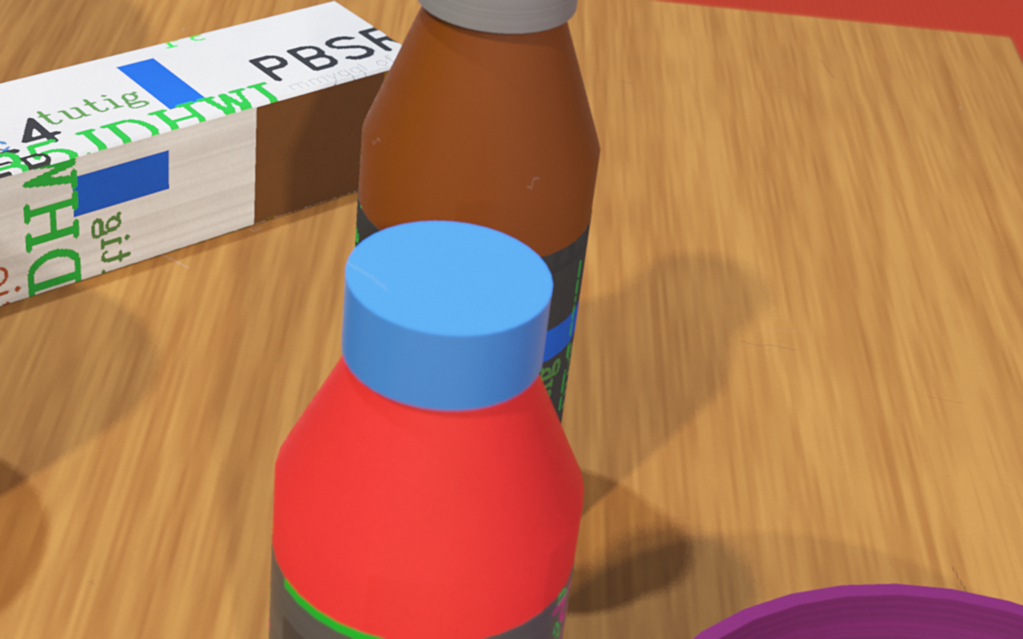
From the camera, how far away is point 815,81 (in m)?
0.606

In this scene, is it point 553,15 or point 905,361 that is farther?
point 905,361

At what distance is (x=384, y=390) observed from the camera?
257 mm

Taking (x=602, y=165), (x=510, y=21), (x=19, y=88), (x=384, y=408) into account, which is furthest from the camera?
(x=602, y=165)

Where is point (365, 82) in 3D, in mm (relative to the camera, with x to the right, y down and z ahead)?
(-40, -65, 497)

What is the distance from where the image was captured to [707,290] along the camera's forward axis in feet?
1.617

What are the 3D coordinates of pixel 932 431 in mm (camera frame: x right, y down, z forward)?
(104, 28, 450)

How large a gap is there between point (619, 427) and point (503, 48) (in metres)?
0.139

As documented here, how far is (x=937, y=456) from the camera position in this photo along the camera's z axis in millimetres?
441

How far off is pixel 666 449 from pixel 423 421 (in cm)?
18.2

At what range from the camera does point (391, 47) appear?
0.510m

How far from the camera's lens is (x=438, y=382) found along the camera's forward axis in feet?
0.832

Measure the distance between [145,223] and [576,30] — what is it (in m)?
0.204

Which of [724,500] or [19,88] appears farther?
[19,88]

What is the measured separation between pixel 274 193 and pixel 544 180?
17.7 centimetres

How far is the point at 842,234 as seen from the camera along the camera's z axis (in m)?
0.525

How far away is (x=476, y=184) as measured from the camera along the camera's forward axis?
33.0 centimetres
